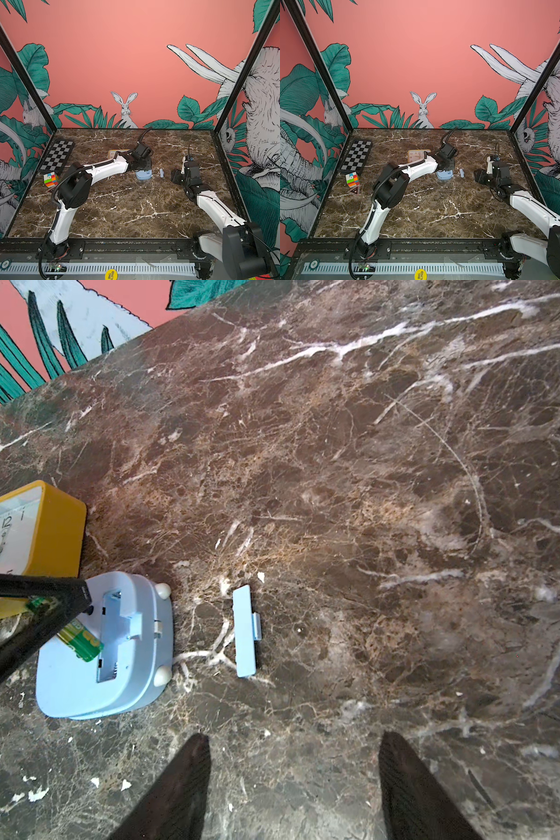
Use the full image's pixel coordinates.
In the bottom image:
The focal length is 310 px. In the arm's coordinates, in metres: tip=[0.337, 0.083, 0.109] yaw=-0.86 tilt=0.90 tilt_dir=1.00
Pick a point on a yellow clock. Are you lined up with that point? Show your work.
Yellow clock: at (60, 531)
Spot straight below the gripper: (352, 728)
Offset right in the picture ≈ -0.254 m
Offset up in the picture ≈ 0.148 m
Picture right, in the arm's axes = (cos(yaw), sin(yaw)) = (cos(-0.86), sin(-0.86)) = (0.652, -0.758)
Picture up, in the arm's axes = (-sin(yaw), cos(yaw)) = (0.758, 0.652)
Move = offset right × picture right + offset up × picture up = -0.254 × (0.652, -0.758) + 0.148 × (0.758, 0.652) = (-0.053, 0.289) m
New position = tip + move = (0.337, 0.083) + (-0.053, 0.289) = (0.284, 0.372) m
Length of the move = √((-0.053)² + 0.289²) = 0.294 m
Lined up (within 0.02 m)? 0.294 ≥ 0.02, so no
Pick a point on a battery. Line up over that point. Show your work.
Battery: at (79, 640)
Spot straight below the gripper: (352, 728)
Offset right in the picture ≈ -0.154 m
Offset up in the picture ≈ 0.045 m
Picture right, in the arm's axes = (cos(yaw), sin(yaw)) = (cos(-0.86), sin(-0.86)) = (0.652, -0.758)
Picture up, in the arm's axes = (-sin(yaw), cos(yaw)) = (0.758, 0.652)
Move = offset right × picture right + offset up × picture up = -0.154 × (0.652, -0.758) + 0.045 × (0.758, 0.652) = (-0.066, 0.146) m
New position = tip + move = (0.337, 0.083) + (-0.066, 0.146) = (0.271, 0.229) m
Length of the move = √((-0.066)² + 0.146²) = 0.160 m
Lined up to begin with (within 0.02 m)? 0.160 ≥ 0.02, so no
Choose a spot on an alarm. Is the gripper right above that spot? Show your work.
Alarm: at (75, 691)
Spot straight below the gripper: (352, 728)
Offset right in the picture ≈ -0.174 m
Offset up in the picture ≈ 0.018 m
Picture right, in the arm's axes = (cos(yaw), sin(yaw)) = (cos(-0.86), sin(-0.86)) = (0.652, -0.758)
Picture up, in the arm's axes = (-sin(yaw), cos(yaw)) = (0.758, 0.652)
Move = offset right × picture right + offset up × picture up = -0.174 × (0.652, -0.758) + 0.018 × (0.758, 0.652) = (-0.100, 0.144) m
New position = tip + move = (0.337, 0.083) + (-0.100, 0.144) = (0.237, 0.227) m
Length of the move = √((-0.100)² + 0.144²) = 0.175 m
Lined up (within 0.02 m)? 0.175 ≥ 0.02, so no
